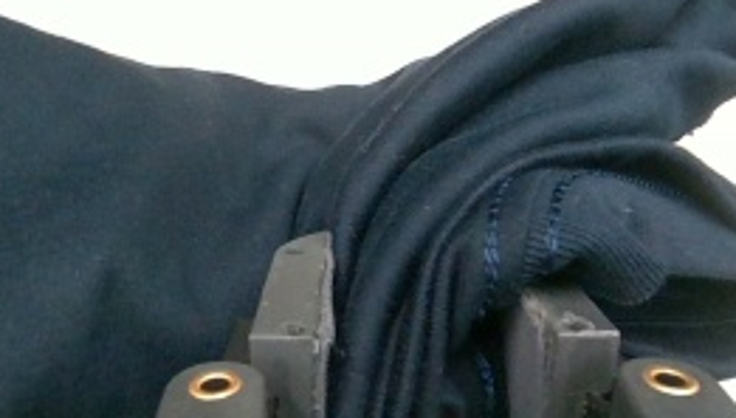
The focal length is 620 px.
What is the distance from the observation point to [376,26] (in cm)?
28.4

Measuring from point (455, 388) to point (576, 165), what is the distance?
0.035m

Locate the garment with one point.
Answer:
(38, 269)

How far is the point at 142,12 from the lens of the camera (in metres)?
0.273

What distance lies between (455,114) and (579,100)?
1.8cm

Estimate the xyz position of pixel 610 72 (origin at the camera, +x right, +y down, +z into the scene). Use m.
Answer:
(0.035, -0.020, 0.092)

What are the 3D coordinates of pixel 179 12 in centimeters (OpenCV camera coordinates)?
(-8.5, -8.7, 27.6)

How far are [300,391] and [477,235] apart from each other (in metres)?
0.031

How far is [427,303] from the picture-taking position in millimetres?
81

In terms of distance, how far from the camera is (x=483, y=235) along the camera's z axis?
8.1cm

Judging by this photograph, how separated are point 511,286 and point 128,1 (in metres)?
0.255

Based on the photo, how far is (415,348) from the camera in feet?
0.264

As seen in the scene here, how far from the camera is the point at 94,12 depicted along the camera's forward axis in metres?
0.269

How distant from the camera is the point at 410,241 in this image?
0.083 meters

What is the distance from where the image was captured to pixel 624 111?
3.45 inches
